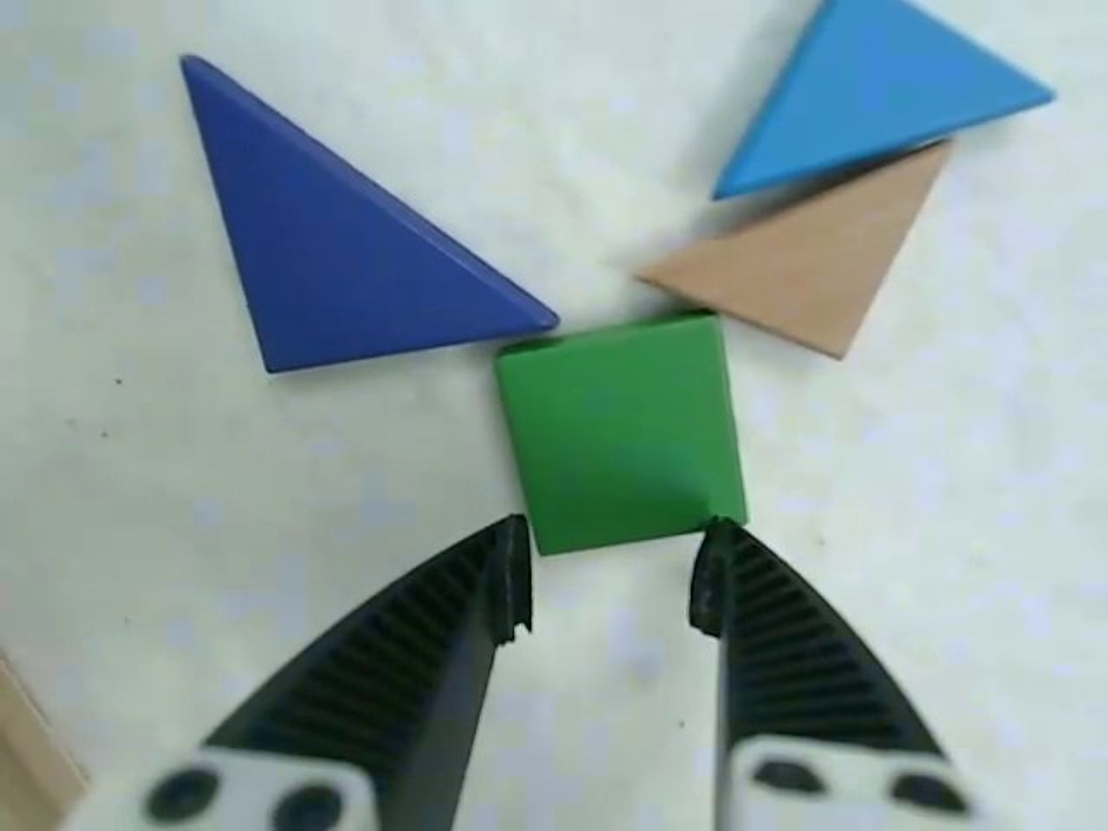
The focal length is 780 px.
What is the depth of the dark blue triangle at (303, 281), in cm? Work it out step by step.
True size ≈ 3.2 cm
Edge pixels: (258, 345), (375, 182)
Apparent size = √((375 - 258)² + (345 - 182)²) = 201 px
Depth = focal length × true size / apparent size = 780 × 3.2 / 201 = 12.4 cm
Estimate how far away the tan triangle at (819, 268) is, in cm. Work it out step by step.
True size ≈ 2.2 cm
Edge pixels: (793, 203), (851, 344)
Apparent size = √((851 - 793)² + (344 - 203)²) = 152 px
Depth = focal length × true size / apparent size = 780 × 2.2 / 152 = 11.3 cm
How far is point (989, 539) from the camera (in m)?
0.132
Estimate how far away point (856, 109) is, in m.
0.105
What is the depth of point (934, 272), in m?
0.120
